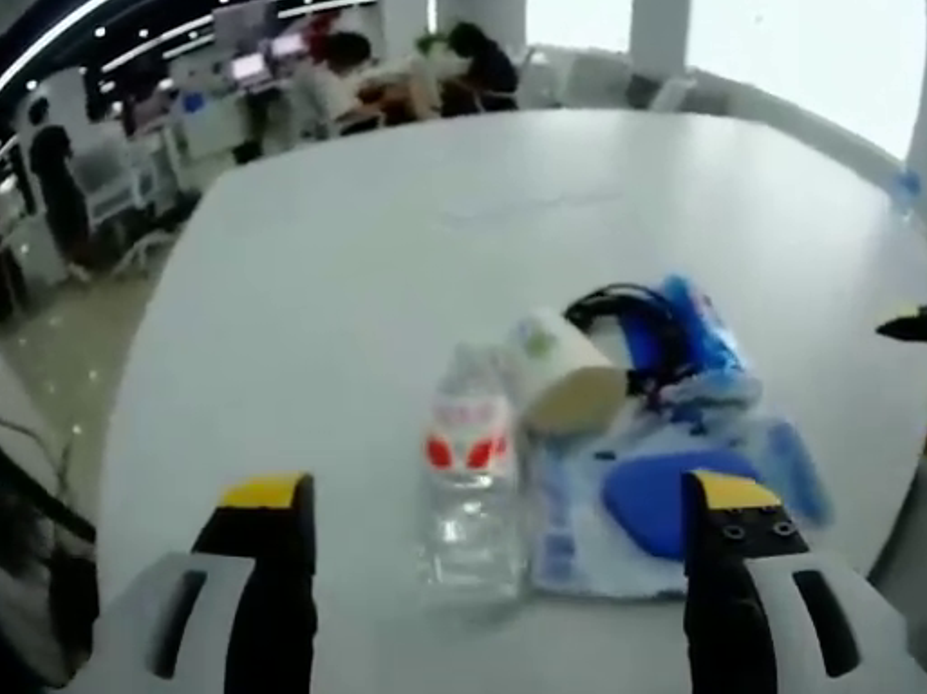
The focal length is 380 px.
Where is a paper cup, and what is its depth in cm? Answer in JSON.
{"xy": [566, 389], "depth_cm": 21.5}
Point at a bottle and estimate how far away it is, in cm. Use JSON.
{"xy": [474, 546], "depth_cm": 16.6}
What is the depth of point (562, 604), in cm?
16.6
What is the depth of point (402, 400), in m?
0.28
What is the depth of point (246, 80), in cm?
208.7
